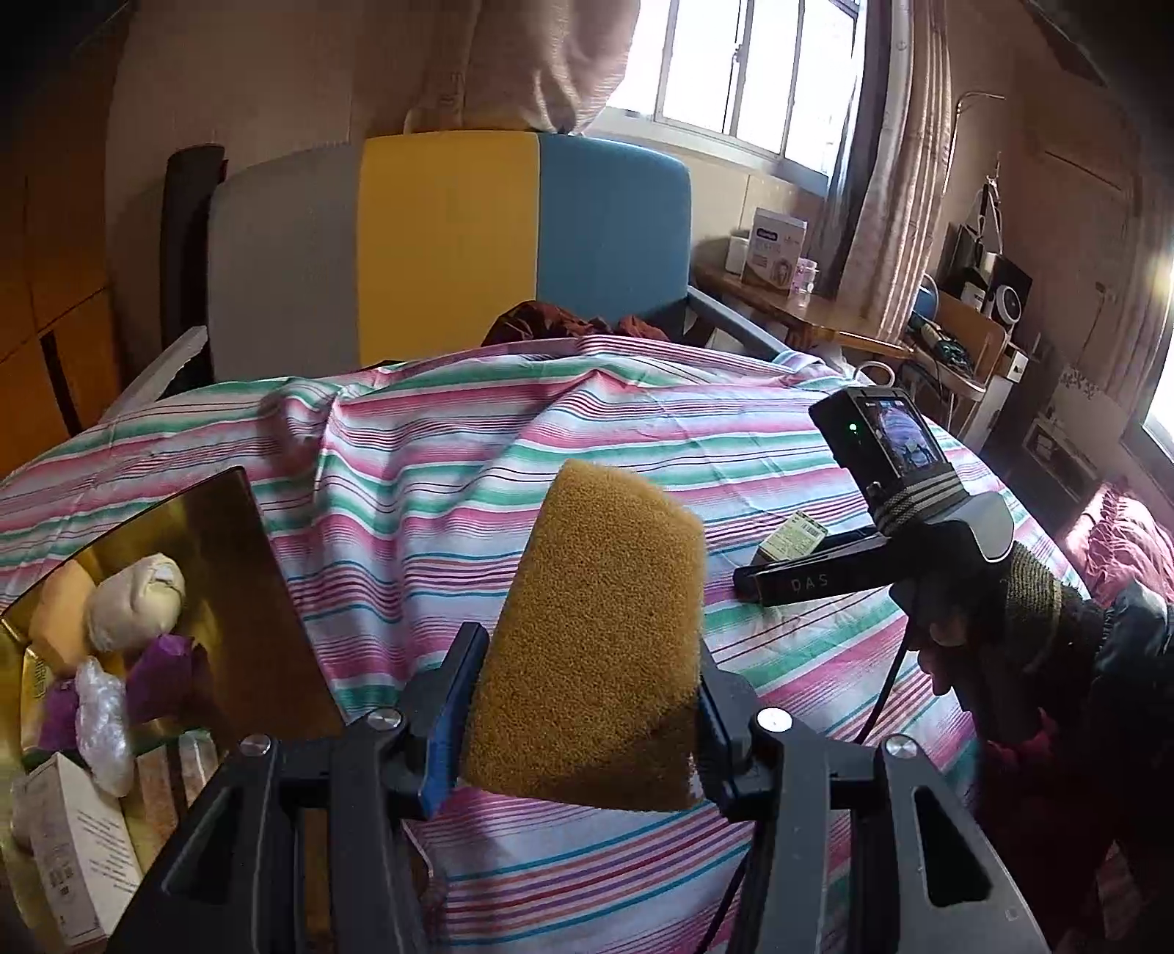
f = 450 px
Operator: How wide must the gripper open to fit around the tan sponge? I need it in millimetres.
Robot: About 47mm
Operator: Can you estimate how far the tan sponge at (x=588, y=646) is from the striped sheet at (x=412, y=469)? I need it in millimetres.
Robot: About 276mm
